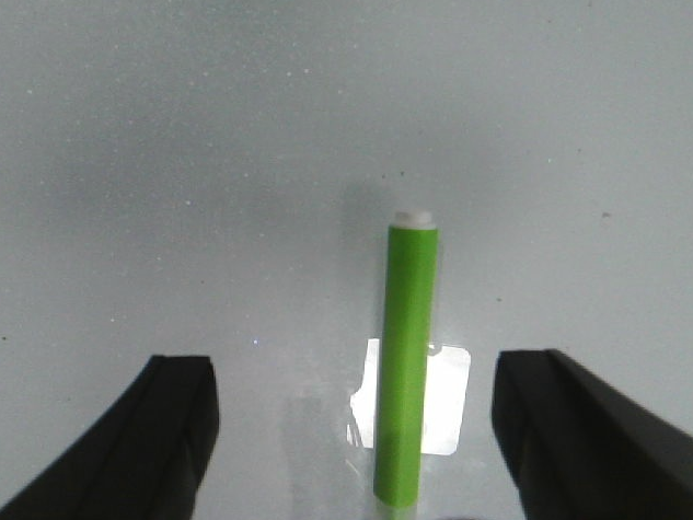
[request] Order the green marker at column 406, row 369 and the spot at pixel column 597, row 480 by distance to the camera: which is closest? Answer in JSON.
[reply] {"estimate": "spot at pixel column 597, row 480"}
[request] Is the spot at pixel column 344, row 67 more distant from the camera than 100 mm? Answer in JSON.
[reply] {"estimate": true}
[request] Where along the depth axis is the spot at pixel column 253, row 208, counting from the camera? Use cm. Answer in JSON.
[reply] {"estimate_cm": 17.8}
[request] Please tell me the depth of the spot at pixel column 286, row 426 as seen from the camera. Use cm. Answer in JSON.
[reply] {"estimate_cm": 18.9}
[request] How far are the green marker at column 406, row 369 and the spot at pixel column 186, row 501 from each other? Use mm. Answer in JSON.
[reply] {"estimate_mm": 94}
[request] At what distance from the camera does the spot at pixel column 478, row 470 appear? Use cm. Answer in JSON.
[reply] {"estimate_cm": 19.4}
